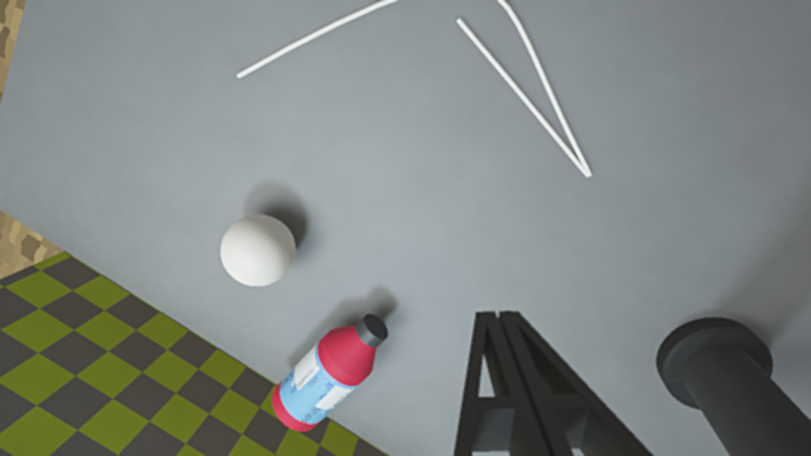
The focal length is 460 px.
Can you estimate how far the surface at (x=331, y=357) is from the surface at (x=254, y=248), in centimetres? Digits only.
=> 12.5
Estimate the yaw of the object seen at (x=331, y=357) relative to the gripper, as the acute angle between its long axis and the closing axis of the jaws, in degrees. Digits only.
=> 49
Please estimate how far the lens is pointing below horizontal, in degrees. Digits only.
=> 69
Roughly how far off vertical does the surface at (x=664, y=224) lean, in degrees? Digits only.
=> 90
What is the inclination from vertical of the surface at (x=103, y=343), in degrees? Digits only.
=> 0
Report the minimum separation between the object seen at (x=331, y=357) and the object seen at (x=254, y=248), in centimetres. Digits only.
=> 7.2
